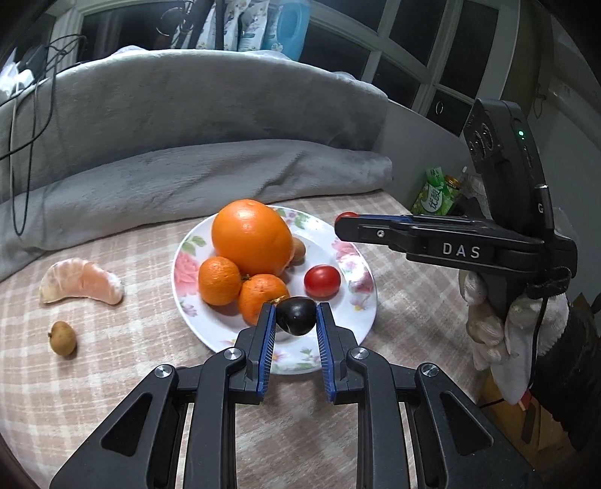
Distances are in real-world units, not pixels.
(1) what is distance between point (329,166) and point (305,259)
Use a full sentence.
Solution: Taking depth into account, point (329,166) and point (305,259) are 17.9 cm apart.
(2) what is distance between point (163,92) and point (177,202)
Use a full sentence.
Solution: Taking depth into account, point (163,92) and point (177,202) are 13.5 cm apart.
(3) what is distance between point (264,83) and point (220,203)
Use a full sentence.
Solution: Taking depth into account, point (264,83) and point (220,203) are 16.9 cm apart.
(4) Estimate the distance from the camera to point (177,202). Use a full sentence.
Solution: Looking through the camera, point (177,202) is about 23.9 cm away.
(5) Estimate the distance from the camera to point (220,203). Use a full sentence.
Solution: Point (220,203) lies at roughly 27.2 cm from the camera.
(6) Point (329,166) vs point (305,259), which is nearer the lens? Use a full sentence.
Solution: For point (329,166) versus point (305,259), closer to the camera is point (305,259).
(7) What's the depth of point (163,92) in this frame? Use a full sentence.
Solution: Seen from the camera, point (163,92) lies at a depth of 18.4 cm.
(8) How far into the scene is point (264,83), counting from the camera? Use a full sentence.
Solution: From the viewpoint of this photo, point (264,83) is 24.1 cm away.
